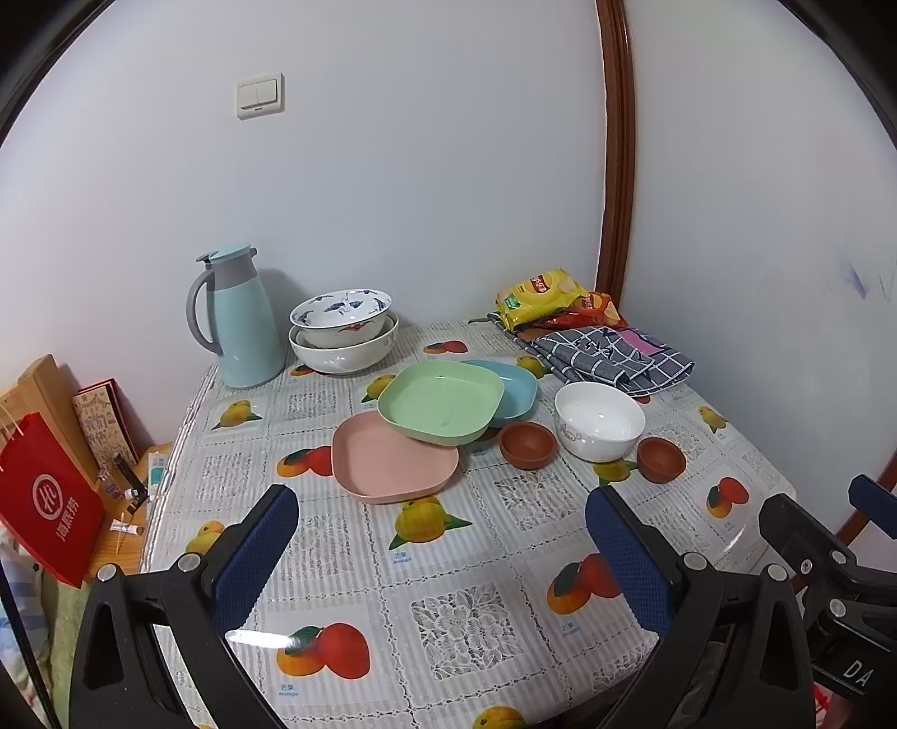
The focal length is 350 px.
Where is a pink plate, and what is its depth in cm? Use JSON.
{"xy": [378, 464], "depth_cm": 40.2}
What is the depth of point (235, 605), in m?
0.062
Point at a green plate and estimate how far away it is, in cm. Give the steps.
Location: (437, 401)
Edges: (385, 388), (494, 413)
Size in pixels = sqrt((494 - 385)^2 + (413 - 388)^2) = 112 px
Real size: about 14.4 cm
Distance = focal length * real size / size in pixels = 350 * 14.4 / 112 = 45.0 cm
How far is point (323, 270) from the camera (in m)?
0.625
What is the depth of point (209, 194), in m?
0.459
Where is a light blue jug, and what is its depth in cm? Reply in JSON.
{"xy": [247, 345], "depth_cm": 51.1}
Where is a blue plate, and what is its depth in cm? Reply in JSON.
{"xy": [521, 386], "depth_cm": 51.8}
